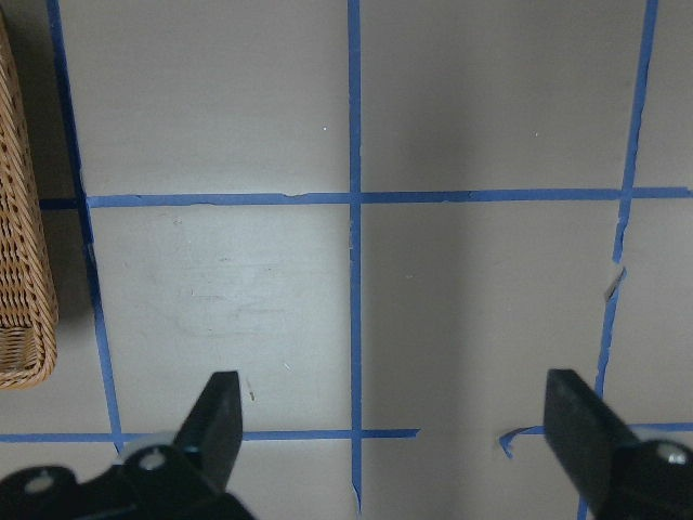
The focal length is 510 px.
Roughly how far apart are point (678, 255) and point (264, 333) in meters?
0.38

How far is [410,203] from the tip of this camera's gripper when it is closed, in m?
0.29

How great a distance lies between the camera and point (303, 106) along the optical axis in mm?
411

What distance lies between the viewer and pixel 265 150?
420mm

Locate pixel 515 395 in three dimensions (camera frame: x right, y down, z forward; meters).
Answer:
(0.153, 0.131, 0.482)

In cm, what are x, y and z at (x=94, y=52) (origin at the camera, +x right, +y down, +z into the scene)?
(-20.6, -16.3, 39.8)

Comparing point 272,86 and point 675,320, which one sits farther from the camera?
point 675,320

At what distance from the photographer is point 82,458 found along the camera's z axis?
19.63 inches

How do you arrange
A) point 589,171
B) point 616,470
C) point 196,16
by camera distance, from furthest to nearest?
point 589,171, point 196,16, point 616,470

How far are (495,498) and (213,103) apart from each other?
0.46 metres

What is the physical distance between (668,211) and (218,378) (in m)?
0.43

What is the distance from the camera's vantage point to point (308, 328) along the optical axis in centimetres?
46.4

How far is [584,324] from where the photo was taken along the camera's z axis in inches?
18.23

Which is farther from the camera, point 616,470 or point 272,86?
point 272,86

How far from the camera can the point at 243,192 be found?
429 millimetres

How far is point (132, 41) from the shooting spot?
1.302 feet

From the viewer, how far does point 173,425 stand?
1.606ft

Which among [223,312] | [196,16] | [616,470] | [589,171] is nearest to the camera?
[616,470]

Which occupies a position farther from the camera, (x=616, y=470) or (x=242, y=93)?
(x=242, y=93)

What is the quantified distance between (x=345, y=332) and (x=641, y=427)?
306mm

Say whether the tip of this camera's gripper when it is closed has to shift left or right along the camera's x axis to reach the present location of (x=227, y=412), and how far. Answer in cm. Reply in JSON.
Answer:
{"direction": "left", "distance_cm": 4.4}

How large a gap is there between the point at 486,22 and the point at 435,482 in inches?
16.76

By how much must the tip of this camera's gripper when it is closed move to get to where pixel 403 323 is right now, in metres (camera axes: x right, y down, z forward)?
(0.032, 0.021, 0.303)

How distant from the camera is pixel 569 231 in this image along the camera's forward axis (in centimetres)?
44.0

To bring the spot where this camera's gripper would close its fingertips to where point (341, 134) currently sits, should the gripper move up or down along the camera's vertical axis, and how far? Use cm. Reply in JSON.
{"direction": "up", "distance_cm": 14.0}

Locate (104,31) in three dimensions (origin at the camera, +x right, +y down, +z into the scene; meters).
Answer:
(-0.196, -0.177, 0.395)
